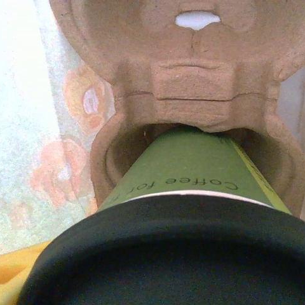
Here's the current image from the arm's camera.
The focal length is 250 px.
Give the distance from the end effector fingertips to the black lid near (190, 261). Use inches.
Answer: 1.6 inches
